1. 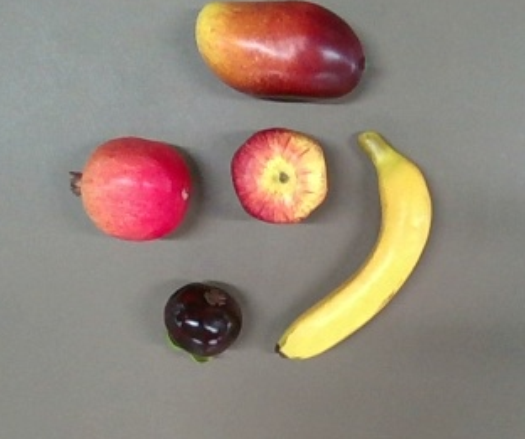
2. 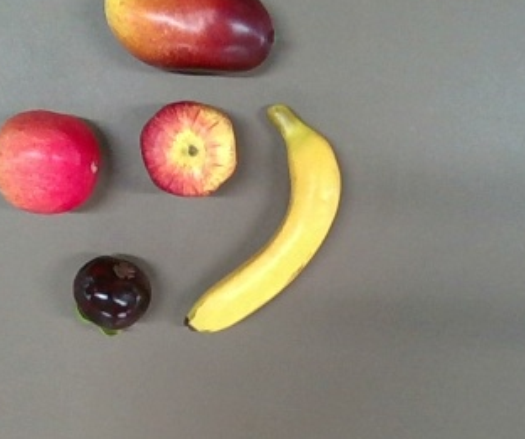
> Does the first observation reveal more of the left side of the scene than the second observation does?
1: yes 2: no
1
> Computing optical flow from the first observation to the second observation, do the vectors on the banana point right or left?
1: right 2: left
2
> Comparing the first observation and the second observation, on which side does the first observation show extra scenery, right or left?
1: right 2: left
2
